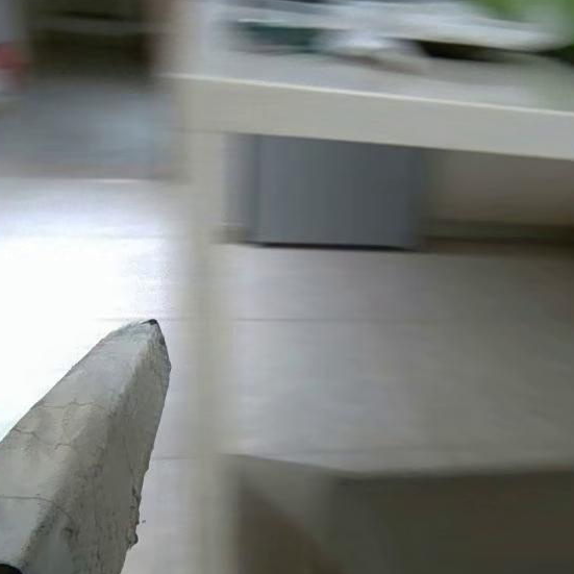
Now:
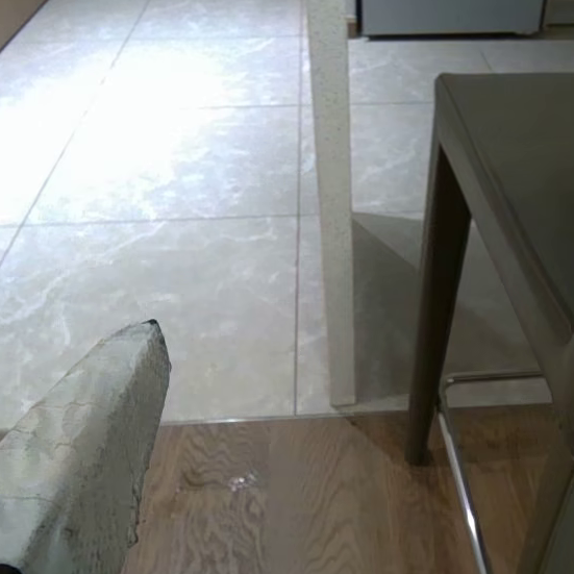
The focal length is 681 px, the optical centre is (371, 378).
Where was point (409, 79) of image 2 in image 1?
[295, 292]
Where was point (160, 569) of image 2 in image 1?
out of view
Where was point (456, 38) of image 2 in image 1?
[339, 248]
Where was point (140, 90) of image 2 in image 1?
[7, 293]
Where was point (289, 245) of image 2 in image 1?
[162, 496]
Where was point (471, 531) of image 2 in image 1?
out of view
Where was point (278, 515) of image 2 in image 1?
out of view
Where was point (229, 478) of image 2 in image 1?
out of view
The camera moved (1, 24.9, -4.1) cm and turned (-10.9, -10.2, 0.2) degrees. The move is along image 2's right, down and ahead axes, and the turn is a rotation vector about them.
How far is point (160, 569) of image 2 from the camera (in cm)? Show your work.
Match in image 1: out of view, so can't triangulate
Depth ≈ 88.6 cm
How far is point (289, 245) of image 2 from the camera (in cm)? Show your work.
Match in image 1: (162, 496)
Lens distortion: small
Without the rotation = (162, 496) rotated by (10.9, 10.2, -0.2) degrees = (292, 364)
Shift in y = 364 − 245 = 119 px
Pixels from centre = 364 − 378 = -14 px
Depth = (focal length × move down − pixels from centre × move ahead) ÷ shift = (681 × 24.9 − (-14) × (-4.1)) ÷ 119 = (16956.9 − 57.4) ÷ 119 = 16899.5 ÷ 119 = 142.0 cm
